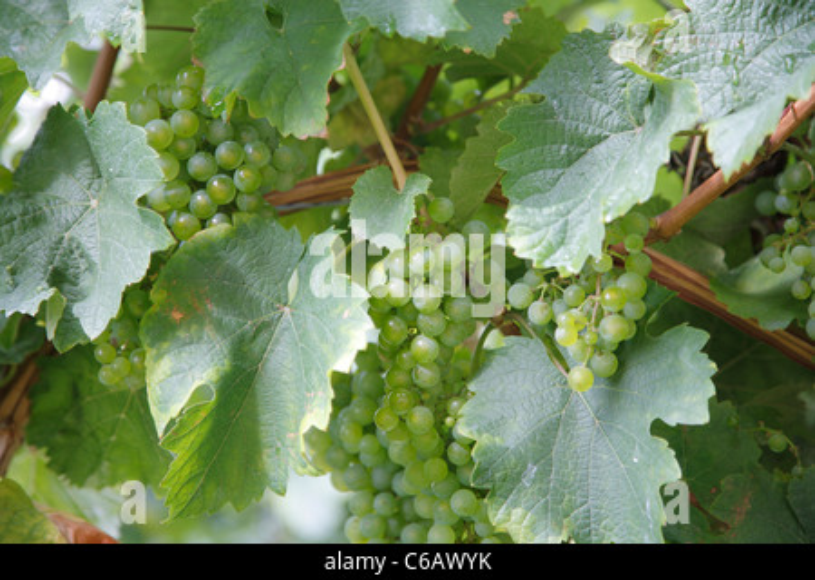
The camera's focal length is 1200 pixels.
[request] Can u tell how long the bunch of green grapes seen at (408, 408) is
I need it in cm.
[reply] around 15.6 centimeters
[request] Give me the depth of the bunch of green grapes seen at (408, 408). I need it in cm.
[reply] around 54.9 centimeters
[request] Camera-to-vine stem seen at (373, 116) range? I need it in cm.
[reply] around 56.0 centimeters
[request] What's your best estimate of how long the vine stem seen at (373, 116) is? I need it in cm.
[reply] around 7.1 centimeters
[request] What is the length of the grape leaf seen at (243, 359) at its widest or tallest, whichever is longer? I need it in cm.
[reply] around 13.3 centimeters
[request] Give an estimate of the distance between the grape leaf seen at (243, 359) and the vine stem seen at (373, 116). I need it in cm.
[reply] around 12.8 centimeters
